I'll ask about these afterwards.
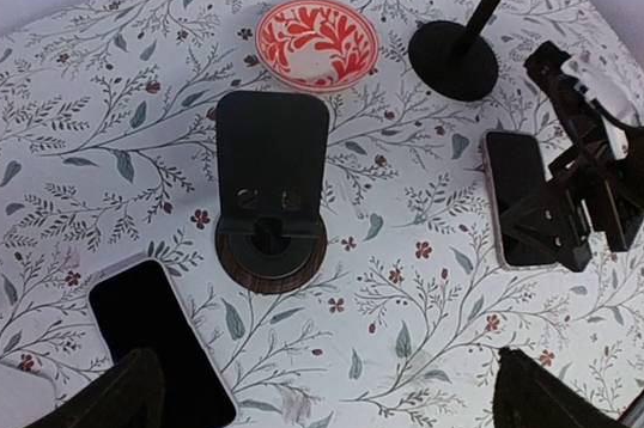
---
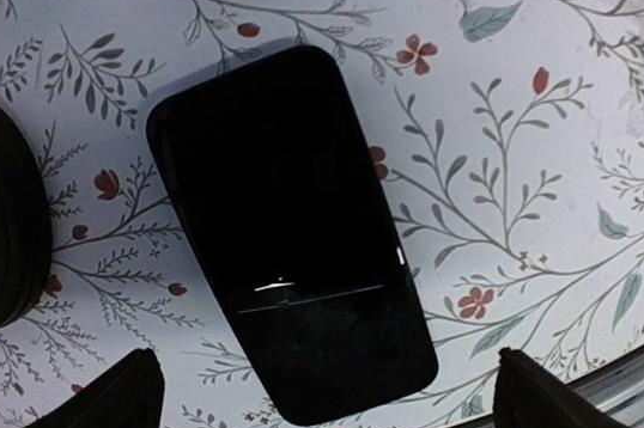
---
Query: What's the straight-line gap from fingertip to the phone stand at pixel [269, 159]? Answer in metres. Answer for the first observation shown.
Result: 0.173 meters.
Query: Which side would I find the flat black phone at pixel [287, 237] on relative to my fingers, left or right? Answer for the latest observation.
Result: Left.
